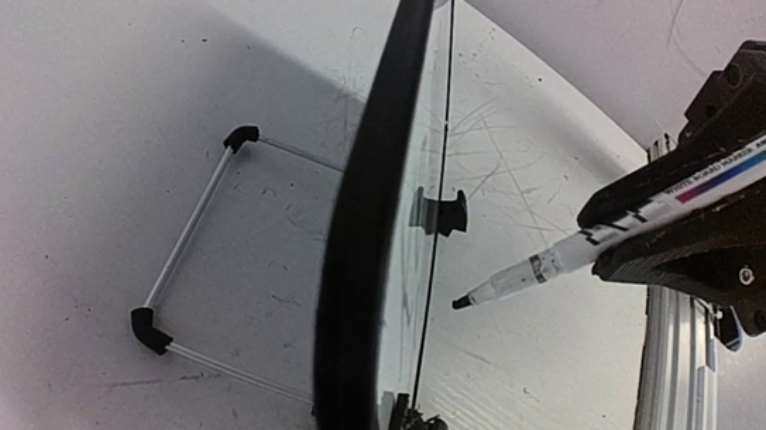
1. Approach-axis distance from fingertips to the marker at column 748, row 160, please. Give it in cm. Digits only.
3.6
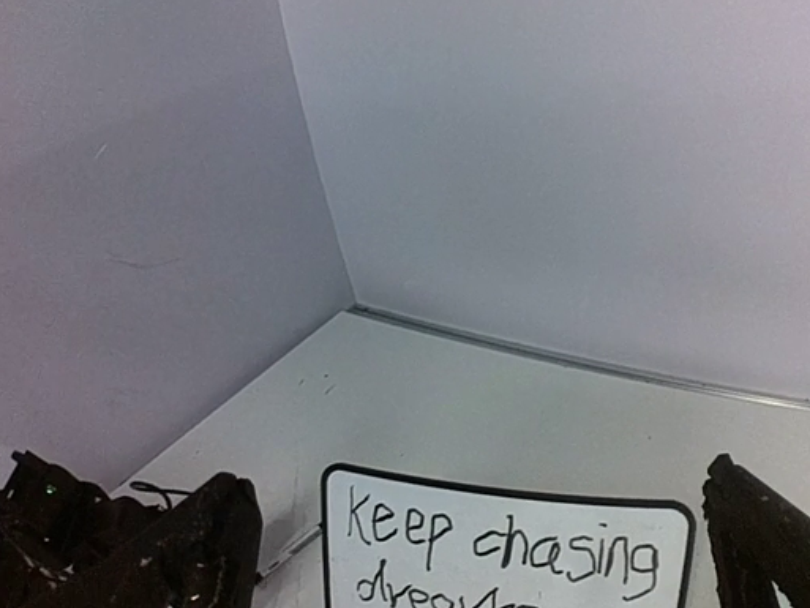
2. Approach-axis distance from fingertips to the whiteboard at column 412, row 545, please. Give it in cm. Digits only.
17.5
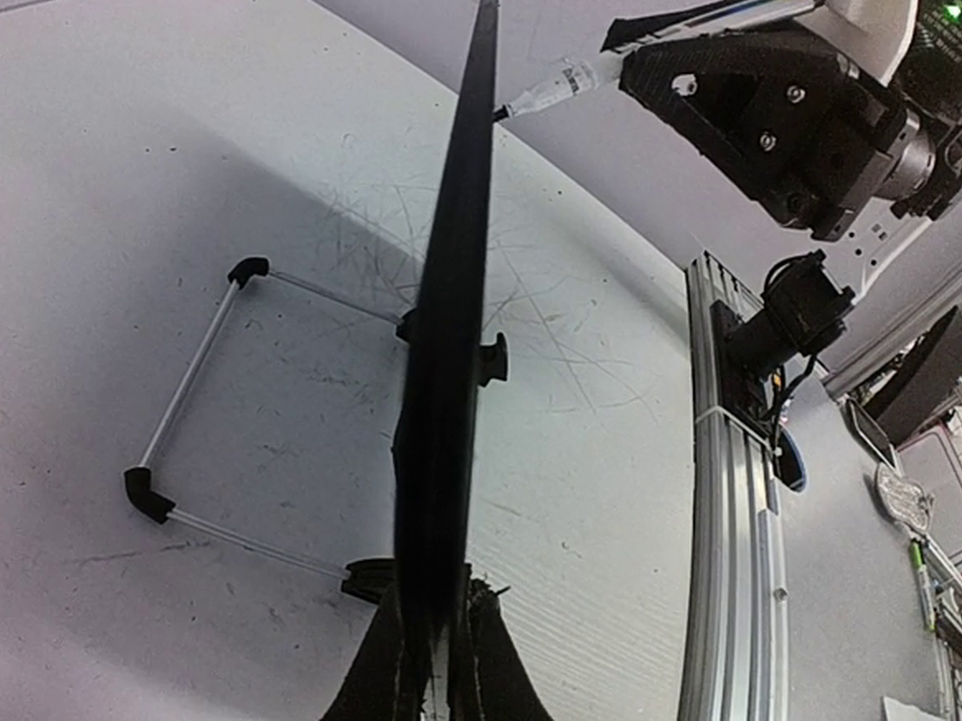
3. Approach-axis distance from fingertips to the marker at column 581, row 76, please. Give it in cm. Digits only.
11.7
